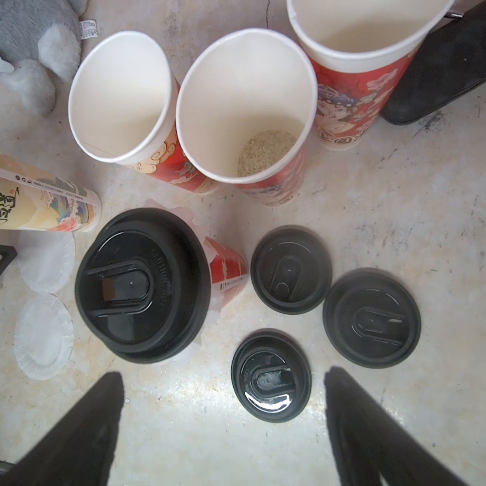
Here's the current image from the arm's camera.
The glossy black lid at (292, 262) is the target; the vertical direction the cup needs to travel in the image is down.
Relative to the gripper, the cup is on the right.
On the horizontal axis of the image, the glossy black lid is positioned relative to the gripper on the right.
